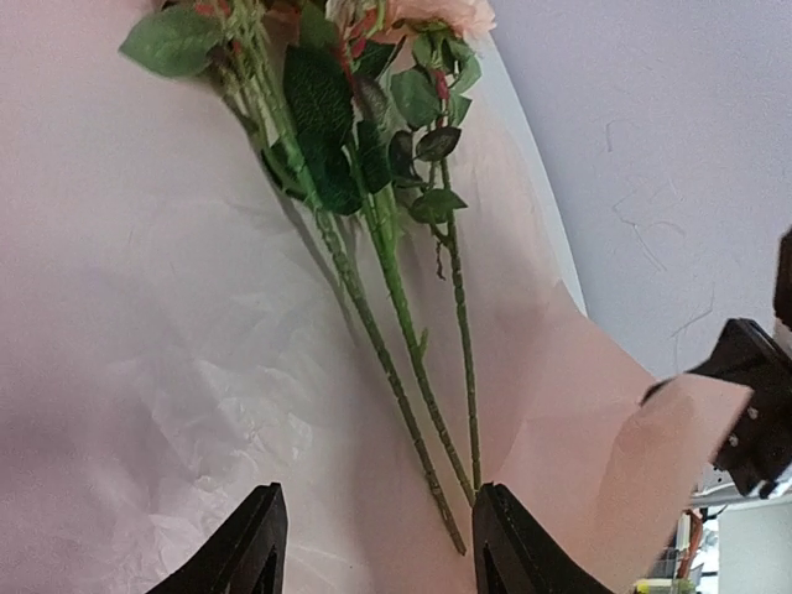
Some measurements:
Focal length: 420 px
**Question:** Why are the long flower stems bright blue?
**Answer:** They are green, not blue.

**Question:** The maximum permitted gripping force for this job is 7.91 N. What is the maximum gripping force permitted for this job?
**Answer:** 7.91 N.

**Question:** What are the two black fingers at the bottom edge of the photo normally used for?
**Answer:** Grasping and holding objects.

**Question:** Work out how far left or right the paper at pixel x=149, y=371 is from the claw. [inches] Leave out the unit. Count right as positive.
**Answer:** -2.8

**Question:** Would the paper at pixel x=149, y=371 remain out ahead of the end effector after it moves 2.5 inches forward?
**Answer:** No

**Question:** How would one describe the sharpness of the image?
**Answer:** Somewhat soft, with slight blur.

